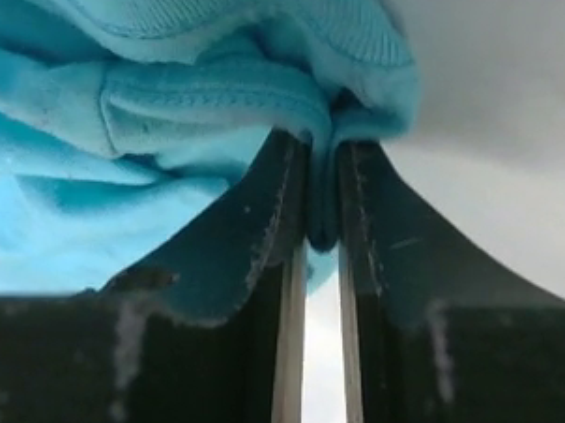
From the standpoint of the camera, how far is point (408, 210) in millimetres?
99

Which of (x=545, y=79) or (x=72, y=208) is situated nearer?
(x=545, y=79)

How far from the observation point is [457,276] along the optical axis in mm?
81

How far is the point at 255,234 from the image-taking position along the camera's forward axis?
97mm

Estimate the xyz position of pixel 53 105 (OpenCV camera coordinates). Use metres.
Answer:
(-0.051, -0.024, 0.164)

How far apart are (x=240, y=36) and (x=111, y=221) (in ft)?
0.241

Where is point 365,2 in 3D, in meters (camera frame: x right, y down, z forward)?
(0.014, -0.034, 0.117)

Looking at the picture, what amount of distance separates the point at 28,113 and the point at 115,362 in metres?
0.142

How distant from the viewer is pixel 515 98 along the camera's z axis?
0.409 ft

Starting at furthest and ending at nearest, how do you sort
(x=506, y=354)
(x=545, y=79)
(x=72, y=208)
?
(x=72, y=208)
(x=545, y=79)
(x=506, y=354)

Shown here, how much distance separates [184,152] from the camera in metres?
0.165

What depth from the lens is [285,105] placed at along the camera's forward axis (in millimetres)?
134

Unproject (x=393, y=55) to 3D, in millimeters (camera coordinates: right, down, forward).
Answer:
(19, -27, 125)

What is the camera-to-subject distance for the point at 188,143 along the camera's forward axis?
16.1cm

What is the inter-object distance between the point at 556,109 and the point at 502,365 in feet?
0.320

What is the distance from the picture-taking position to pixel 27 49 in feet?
0.536

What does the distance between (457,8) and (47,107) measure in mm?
96

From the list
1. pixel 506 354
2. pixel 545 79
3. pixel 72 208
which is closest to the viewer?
pixel 506 354

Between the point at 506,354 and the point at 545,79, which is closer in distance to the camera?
the point at 506,354

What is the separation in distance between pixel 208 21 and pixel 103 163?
5.5cm

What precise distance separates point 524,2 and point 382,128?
0.135 feet

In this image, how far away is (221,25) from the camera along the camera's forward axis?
132mm
